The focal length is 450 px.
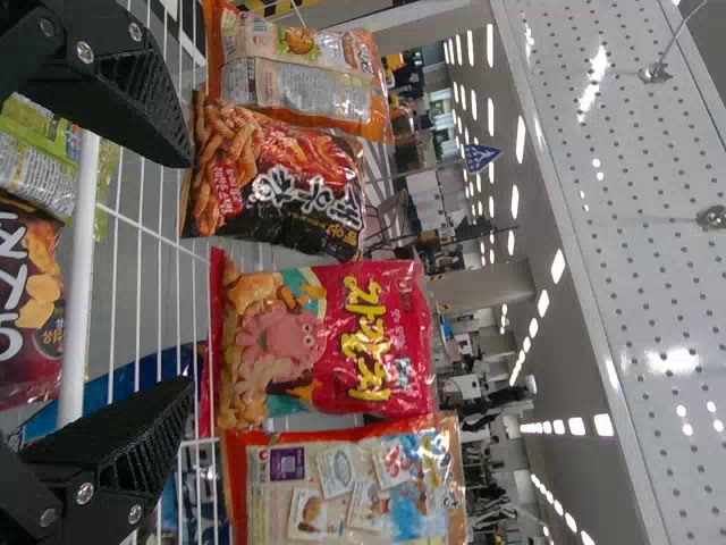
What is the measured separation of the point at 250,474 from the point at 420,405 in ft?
0.55

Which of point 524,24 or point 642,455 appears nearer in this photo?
point 642,455

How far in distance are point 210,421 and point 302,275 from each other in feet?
0.53

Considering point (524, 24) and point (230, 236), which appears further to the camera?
point (524, 24)

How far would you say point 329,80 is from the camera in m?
0.52

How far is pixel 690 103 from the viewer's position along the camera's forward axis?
471 mm

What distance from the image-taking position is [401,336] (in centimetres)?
45.1

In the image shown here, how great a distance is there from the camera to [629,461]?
393mm

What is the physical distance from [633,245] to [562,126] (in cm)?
15.4

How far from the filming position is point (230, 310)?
412mm

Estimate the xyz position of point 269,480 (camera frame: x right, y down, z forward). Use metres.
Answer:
(-0.083, 0.177, 0.373)

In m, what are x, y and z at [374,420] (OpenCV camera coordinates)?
(0.007, 0.143, 0.423)

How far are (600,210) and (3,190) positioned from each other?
61.7 centimetres

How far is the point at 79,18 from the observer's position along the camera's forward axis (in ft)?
0.33

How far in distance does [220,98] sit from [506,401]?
3.96m

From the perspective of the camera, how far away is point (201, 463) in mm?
392

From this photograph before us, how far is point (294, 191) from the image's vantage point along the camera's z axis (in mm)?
458

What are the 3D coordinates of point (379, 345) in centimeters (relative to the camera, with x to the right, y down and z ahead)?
(1.1, 7.4, 43.6)

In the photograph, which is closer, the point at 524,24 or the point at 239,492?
the point at 239,492

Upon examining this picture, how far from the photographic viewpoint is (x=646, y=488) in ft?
1.26

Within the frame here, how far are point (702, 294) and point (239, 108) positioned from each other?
490mm
